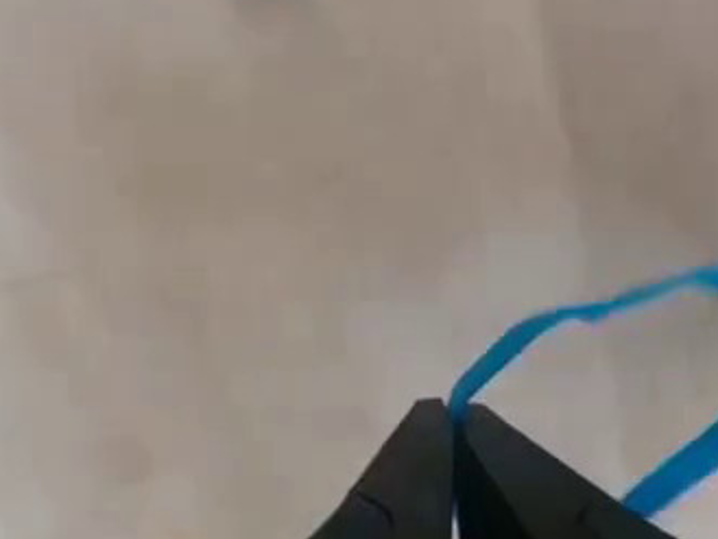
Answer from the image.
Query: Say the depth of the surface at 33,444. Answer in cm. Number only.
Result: 15.1
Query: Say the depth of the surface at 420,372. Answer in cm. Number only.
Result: 14.0
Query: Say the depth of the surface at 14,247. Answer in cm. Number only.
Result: 13.3
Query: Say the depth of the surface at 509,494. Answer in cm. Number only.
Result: 7.3
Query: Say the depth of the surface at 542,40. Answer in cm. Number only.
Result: 11.4
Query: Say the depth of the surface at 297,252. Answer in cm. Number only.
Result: 13.0
